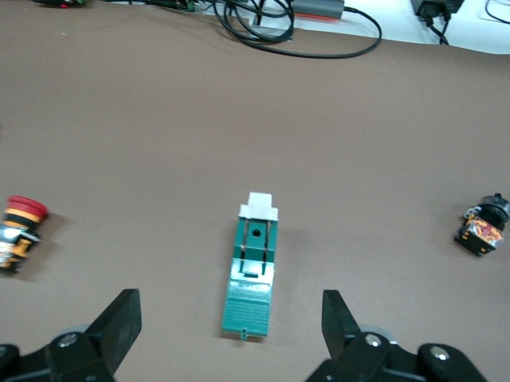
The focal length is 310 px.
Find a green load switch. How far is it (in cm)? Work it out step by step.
Pixel: (247, 310)
Opposite edges: (244, 340), (258, 192)
Size in the image = sqrt((258 - 244)^2 + (340 - 192)^2) = 149 px
Actual size ≈ 14.1 cm
Depth = focal length * actual size / size in the image = 310 * 14.1 / 149 = 29.3 cm
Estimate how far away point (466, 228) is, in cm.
34.9
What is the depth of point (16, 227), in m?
0.319
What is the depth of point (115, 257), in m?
0.335
